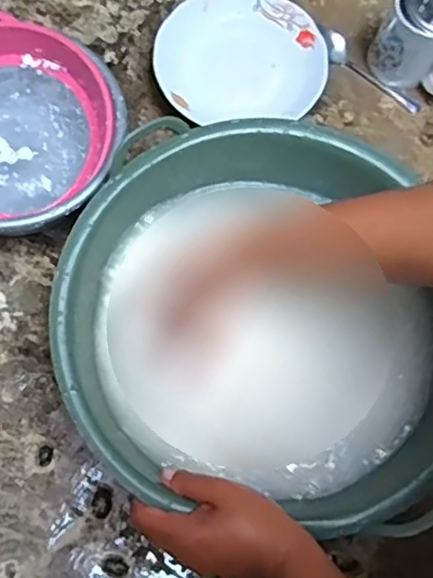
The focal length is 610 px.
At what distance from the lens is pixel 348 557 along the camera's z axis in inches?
24.30

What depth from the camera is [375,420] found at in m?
0.566

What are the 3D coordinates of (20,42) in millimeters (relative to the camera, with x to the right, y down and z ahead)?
(-210, -262, 622)

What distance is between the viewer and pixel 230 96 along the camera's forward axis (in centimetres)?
72.6

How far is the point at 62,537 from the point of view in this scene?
0.583 m

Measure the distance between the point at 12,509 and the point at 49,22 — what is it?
1.895 feet

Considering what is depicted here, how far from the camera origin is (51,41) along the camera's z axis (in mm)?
621

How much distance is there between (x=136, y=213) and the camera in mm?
595

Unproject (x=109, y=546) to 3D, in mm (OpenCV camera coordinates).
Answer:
(-108, 251, 590)

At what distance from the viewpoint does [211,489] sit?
48.2 centimetres

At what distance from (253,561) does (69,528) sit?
0.720ft

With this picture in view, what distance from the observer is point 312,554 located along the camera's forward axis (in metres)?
0.447

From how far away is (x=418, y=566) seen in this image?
63.1 cm

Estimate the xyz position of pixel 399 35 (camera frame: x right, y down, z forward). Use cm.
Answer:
(18.8, -27.2, 70.3)
